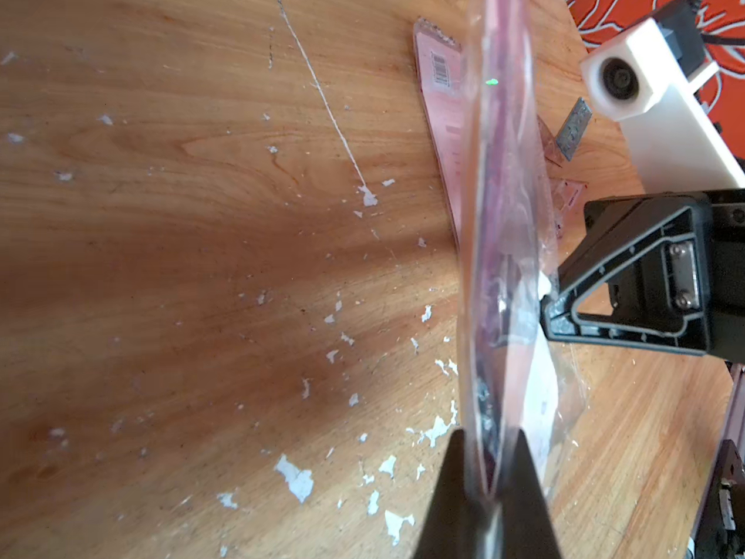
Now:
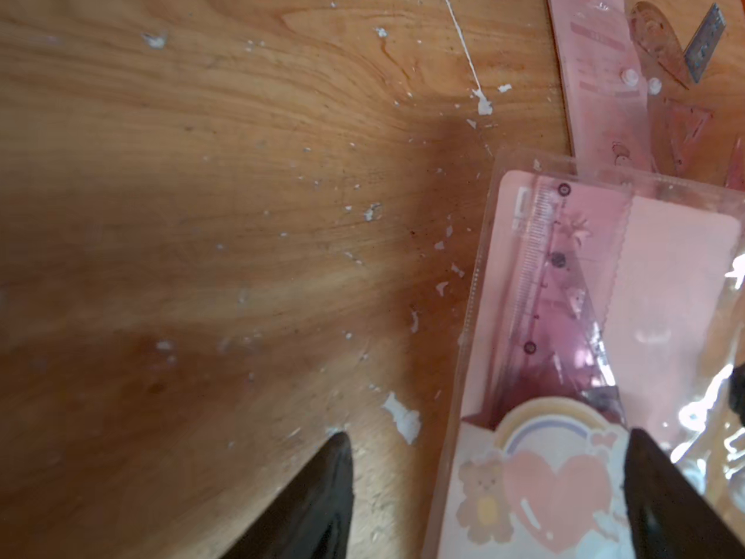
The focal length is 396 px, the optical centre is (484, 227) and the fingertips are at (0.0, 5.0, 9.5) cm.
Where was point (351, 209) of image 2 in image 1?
[243, 296]
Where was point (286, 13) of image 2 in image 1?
[185, 143]
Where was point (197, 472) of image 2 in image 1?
[85, 548]
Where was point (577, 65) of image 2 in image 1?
[453, 158]
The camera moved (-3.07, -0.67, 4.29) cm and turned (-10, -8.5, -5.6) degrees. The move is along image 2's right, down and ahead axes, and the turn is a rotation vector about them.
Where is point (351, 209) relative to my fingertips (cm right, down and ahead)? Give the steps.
In image 1: (243, 296)
Lens distortion: small
Without the rotation = (243, 296) rotated by (10, 8.5, 5.6) degrees = (317, 205)
Shift in x = 317 − 351 = -34 px
Pixels from centre = 317 − 484 = -167 px
Depth = (focal length × move right − pixels from centre × move ahead) / shift = (396 × (-3.07) − (-167) × 4.29) / (-34) = (-1215.72 − (-716.43)) / (-34) = -499.29 / (-34) = 14.7 cm
Right of the camera = (x − centre x) × depth / focal length = (351 − 484) × 14.7 / 396 = -4.9 cm
Down from the camera = (y − centre y) × depth / focal length = (209 − 227) × 14.7 / 396 = -0.7 cm
From the fingertips = (right, down, depth) − fingertips = (-4.9, -0.7, 14.7) − (0.0, 5.0, 9.5) = (-4.9, -5.7, 5.2) cm
Would the fingertips close on that exact spot? no
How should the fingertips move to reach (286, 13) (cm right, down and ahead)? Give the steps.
In image 1: (185, 143)
Lens distortion: small, but non-square pixels can throw off triangulation
Depth ≈ 14.6 cm
Right of the camera ≈ -7.4 cm
Down from the camera ≈ -7.4 cm
From the fingertips = (right, down, depth) − fingertips = (-7.4, -7.4, 14.6) − (0.0, 5.0, 9.5) = (-7.4, -12.4, 5.1) cm
Would the fingertips close on that exact spot? no
